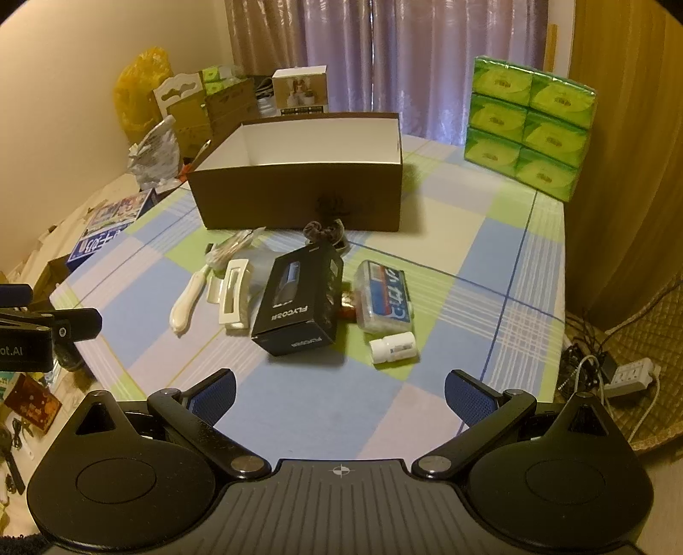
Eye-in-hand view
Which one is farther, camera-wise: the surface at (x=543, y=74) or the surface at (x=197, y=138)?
The surface at (x=197, y=138).

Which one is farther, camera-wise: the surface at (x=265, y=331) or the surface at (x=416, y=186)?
The surface at (x=416, y=186).

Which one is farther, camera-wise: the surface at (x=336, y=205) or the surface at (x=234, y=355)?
The surface at (x=336, y=205).

